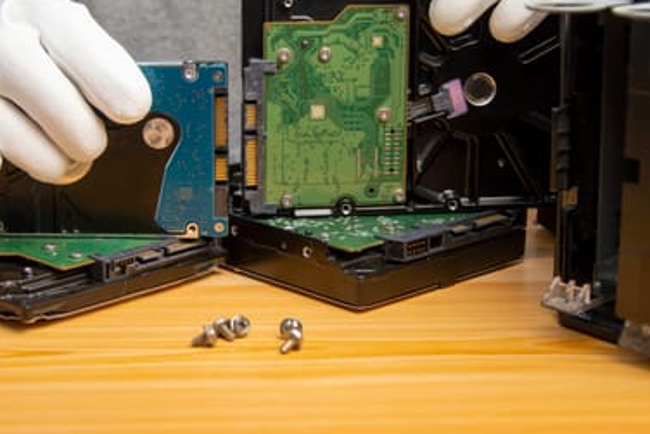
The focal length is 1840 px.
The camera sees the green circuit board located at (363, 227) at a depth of 752 mm.
